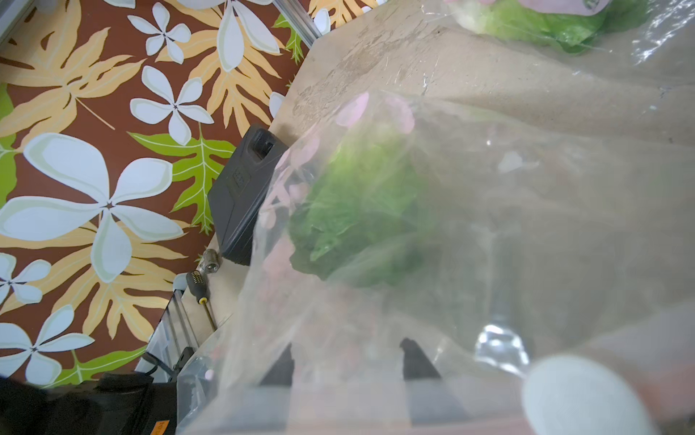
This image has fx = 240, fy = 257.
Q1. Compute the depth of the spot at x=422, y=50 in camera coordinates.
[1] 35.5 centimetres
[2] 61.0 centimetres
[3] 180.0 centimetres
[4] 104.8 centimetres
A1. 1

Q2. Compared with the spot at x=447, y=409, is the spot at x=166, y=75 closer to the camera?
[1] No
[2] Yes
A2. 1

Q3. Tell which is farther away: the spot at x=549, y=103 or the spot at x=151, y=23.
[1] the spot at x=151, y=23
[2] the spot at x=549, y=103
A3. 1

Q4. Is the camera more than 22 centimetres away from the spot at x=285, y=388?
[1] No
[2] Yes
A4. 1

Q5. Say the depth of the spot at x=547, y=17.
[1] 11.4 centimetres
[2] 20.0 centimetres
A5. 2

